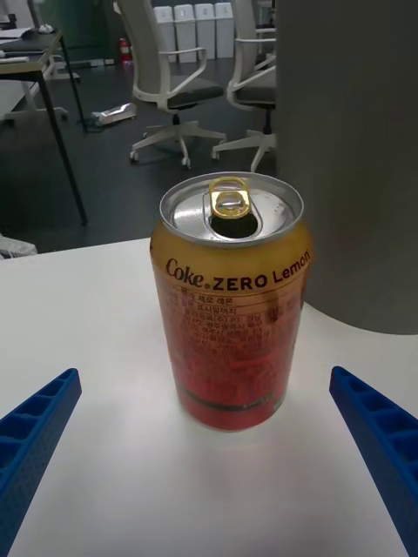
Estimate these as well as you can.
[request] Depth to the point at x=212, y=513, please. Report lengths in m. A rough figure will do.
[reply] about 0.16 m
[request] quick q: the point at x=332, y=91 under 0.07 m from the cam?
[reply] no
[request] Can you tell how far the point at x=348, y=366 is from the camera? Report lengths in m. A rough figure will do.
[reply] about 0.22 m
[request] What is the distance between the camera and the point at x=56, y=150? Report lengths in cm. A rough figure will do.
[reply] about 255 cm
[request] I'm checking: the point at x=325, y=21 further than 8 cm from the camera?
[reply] yes
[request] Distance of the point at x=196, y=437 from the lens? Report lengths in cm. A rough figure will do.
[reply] about 19 cm
